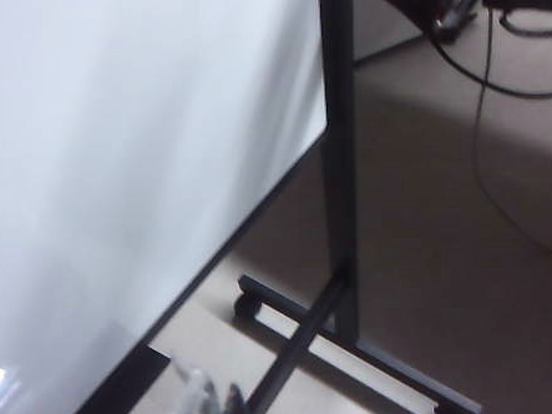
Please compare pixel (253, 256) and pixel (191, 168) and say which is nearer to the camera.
pixel (191, 168)
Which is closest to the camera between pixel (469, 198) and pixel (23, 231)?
pixel (23, 231)
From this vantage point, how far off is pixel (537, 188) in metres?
1.433
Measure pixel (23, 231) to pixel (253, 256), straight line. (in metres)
1.067
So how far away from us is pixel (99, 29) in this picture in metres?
0.335
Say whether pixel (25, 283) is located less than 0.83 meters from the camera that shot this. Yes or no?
Yes
